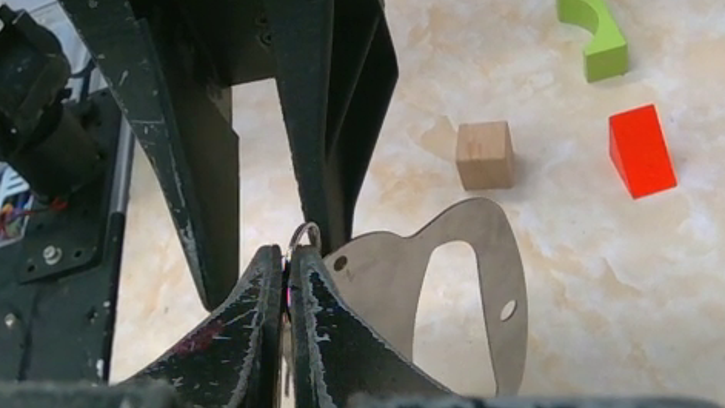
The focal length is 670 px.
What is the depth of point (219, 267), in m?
0.174
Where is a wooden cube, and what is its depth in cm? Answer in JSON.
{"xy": [487, 160], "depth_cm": 39.3}
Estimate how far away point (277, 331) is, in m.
0.100
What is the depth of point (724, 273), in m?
0.333
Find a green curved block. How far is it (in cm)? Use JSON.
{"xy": [582, 6], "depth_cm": 45.6}
